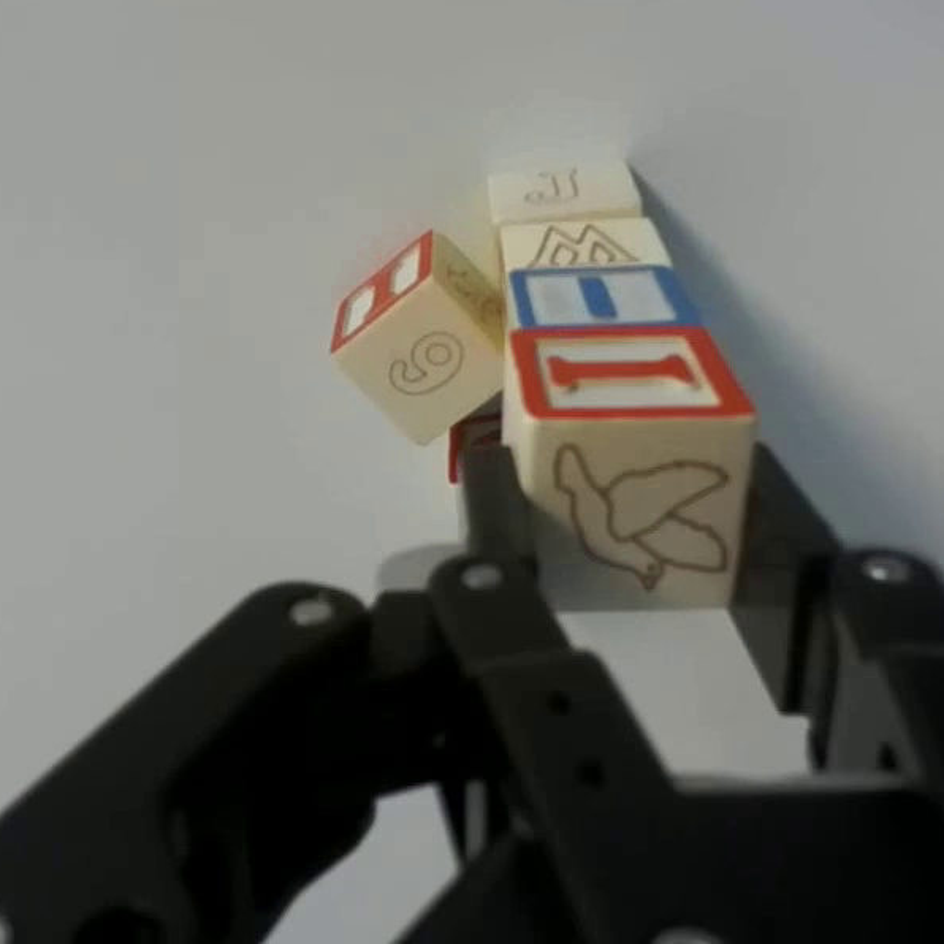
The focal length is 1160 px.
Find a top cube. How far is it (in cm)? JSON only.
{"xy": [647, 517], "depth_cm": 15.6}
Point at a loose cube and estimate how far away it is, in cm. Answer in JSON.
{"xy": [426, 357], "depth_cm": 24.6}
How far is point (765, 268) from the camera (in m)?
0.265
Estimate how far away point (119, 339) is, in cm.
27.8
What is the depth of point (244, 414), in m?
0.287
